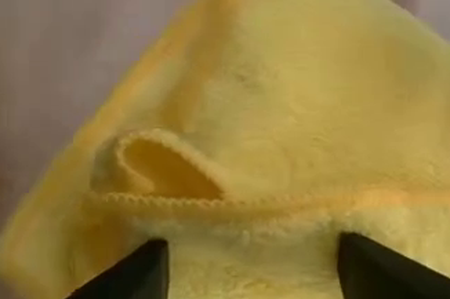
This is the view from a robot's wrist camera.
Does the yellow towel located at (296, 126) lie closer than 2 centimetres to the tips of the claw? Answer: no
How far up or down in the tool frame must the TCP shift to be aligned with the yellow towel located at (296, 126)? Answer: 2.6 centimetres up
